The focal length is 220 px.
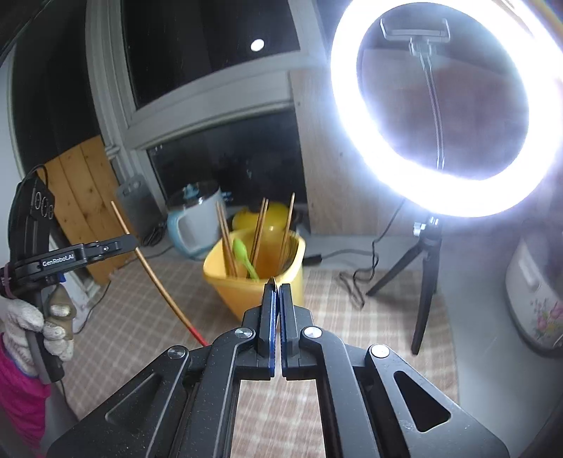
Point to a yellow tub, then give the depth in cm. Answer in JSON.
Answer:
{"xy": [246, 285], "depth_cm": 26.6}

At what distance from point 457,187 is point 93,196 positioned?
0.846m

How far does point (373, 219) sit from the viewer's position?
0.486 m

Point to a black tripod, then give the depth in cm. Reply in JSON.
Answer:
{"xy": [426, 282], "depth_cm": 23.1}

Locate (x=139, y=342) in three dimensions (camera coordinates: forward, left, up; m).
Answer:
(0.352, 0.297, -0.232)

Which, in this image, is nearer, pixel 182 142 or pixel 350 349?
pixel 350 349

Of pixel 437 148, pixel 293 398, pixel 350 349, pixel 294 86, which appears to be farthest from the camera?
pixel 294 86

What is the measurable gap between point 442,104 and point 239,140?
21.54 inches

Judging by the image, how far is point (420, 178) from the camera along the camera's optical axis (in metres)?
0.191

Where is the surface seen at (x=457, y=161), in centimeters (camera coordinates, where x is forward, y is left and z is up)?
(14.8, -17.6, 7.1)

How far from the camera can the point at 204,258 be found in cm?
55.9

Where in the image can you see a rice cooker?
(535, 299)

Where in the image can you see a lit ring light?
(440, 116)

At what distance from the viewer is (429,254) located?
0.733 feet

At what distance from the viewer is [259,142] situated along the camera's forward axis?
1.893ft

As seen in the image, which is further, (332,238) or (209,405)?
(332,238)

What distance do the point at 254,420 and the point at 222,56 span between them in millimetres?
755

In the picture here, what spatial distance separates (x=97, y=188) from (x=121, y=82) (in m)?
0.383

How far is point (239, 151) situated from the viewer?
0.607 m

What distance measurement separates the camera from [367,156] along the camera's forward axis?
236 millimetres

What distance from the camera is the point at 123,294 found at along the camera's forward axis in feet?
1.583
